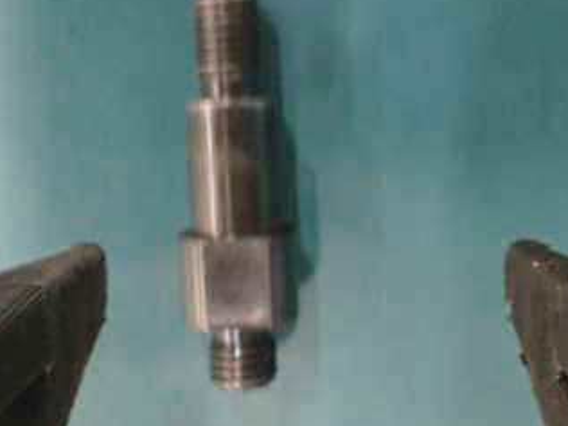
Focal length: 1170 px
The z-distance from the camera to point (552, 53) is 0.198 metres.
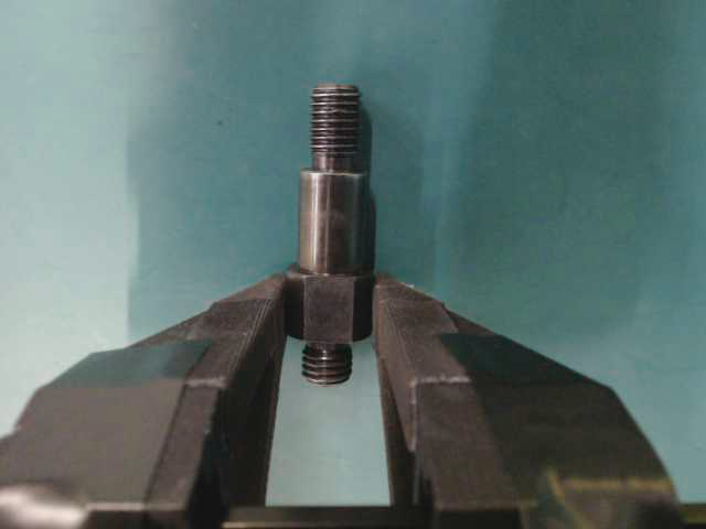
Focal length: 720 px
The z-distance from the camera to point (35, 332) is 0.164 metres.
